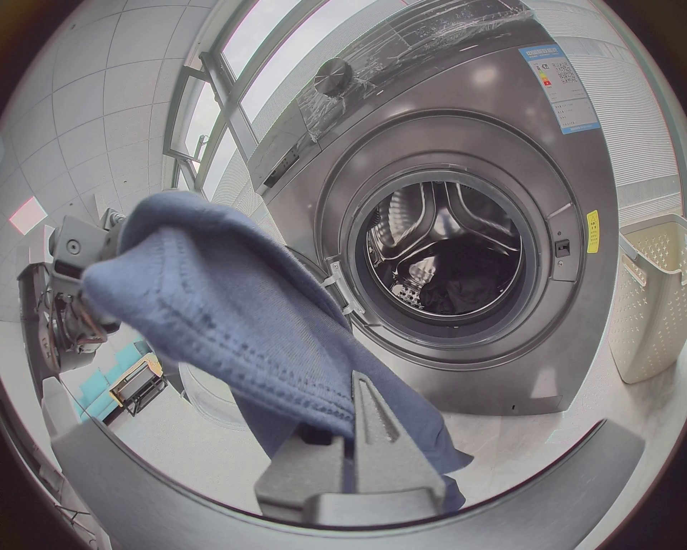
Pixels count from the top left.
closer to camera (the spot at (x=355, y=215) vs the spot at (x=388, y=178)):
the spot at (x=388, y=178)
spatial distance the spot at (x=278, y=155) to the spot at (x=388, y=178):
21.1 centimetres
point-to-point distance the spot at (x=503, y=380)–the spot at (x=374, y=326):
31.2 centimetres
